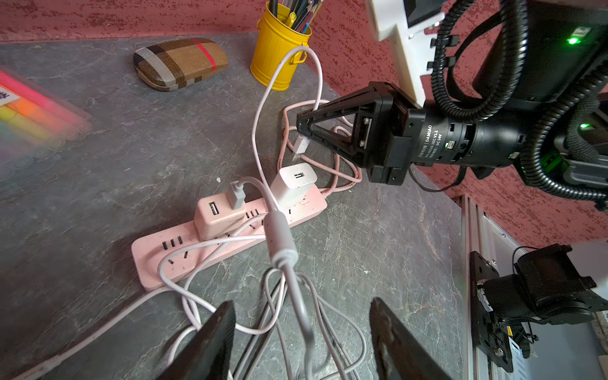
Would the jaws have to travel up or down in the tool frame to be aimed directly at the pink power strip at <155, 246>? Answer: Move the gripper down.
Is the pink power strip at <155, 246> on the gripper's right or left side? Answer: Left!
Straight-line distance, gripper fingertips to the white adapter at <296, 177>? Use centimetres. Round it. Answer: roughly 15 cm
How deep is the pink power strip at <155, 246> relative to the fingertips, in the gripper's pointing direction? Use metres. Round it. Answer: That'd be 0.09 m.
